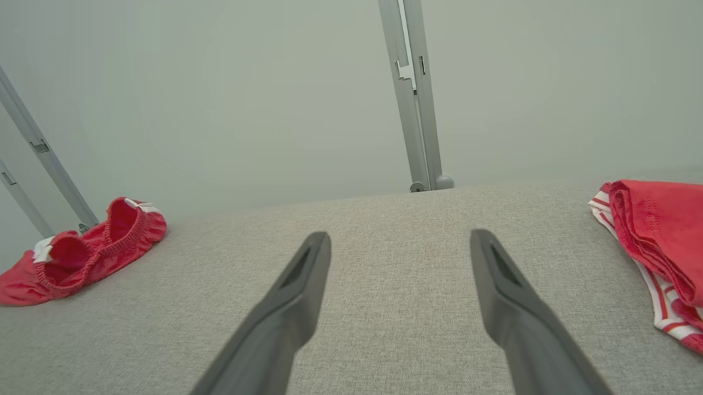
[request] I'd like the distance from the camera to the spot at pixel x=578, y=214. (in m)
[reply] 0.334 meters.
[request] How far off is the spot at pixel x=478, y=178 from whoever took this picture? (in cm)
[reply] 77.3 centimeters.
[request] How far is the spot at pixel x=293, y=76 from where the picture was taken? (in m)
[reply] 0.771 meters.
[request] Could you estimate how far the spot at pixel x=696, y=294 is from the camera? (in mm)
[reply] 182 millimeters.
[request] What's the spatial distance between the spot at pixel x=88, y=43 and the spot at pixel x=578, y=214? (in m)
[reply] 1.043 meters.
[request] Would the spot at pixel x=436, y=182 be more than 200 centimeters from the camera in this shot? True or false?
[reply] False.
